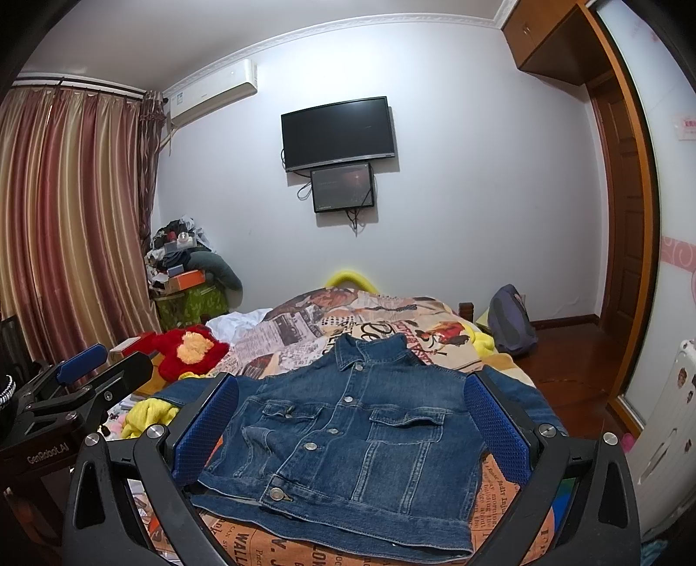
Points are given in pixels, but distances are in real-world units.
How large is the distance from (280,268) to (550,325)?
218.8 cm

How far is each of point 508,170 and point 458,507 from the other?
1913 mm

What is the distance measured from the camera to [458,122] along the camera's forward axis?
142.2 centimetres

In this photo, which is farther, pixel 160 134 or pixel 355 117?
pixel 160 134

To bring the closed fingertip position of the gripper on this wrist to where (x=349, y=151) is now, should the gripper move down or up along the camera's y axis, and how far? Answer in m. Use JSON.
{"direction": "up", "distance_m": 0.949}

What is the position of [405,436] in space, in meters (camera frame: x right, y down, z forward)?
(0.090, 0.233, 0.391)

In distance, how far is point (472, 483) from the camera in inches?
9.74

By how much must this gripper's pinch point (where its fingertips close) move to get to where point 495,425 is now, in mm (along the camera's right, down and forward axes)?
(51, 11, -51)

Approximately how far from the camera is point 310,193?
173.6cm

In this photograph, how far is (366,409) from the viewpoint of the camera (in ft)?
1.605

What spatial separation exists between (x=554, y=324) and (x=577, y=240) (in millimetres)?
701

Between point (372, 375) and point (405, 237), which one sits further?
point (405, 237)

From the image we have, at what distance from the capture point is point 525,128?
1329 mm

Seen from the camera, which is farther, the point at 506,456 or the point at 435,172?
the point at 435,172

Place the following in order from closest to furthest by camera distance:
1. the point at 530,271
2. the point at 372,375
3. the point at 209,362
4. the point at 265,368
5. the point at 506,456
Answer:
the point at 506,456 → the point at 372,375 → the point at 265,368 → the point at 209,362 → the point at 530,271

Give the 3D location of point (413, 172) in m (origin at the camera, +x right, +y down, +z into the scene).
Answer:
(0.408, -0.795, 1.586)

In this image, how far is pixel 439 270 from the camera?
175.3 centimetres

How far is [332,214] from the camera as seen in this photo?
1.758 meters

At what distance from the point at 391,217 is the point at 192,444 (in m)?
1.756

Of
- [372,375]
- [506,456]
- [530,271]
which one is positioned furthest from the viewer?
[530,271]

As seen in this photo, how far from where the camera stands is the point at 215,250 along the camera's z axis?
1975 millimetres

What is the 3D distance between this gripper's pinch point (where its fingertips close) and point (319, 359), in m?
0.548

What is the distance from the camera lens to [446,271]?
1.746m

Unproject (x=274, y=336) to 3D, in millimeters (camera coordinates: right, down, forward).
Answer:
(-273, 148, 918)

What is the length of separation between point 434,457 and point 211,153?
7.720 feet

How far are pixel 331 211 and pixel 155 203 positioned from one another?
5.719ft

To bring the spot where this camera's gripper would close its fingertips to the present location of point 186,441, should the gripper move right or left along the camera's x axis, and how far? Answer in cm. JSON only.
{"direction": "left", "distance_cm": 5.4}
